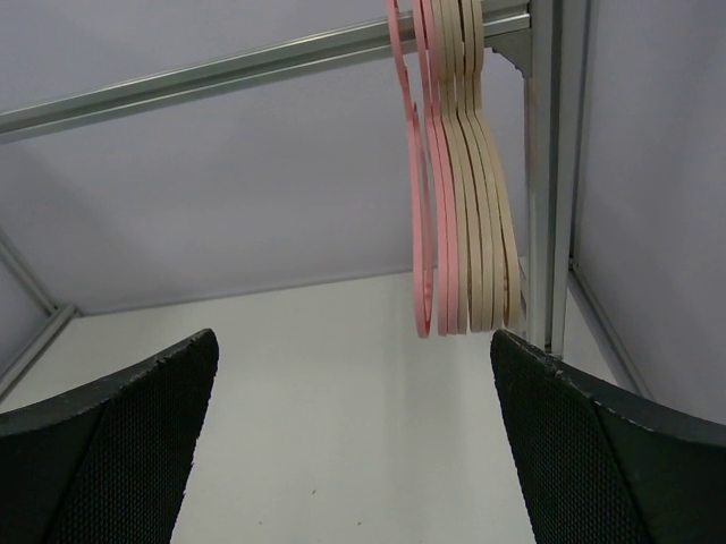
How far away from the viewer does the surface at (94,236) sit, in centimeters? The depth of the surface at (94,236) is 95.9 cm.
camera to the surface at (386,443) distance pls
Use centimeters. The surface at (386,443) lies at roughly 61.4 cm from the camera.
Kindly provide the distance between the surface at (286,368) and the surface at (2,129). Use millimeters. The 3D distance between the surface at (286,368) and the surface at (2,129) comes to 506 mm.
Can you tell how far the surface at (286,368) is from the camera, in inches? From where the picture was taken, the surface at (286,368) is about 30.4 in away.
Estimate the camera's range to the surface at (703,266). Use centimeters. The range from the camera to the surface at (703,266) is 45.3 cm.
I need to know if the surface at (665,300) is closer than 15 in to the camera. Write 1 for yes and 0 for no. 0
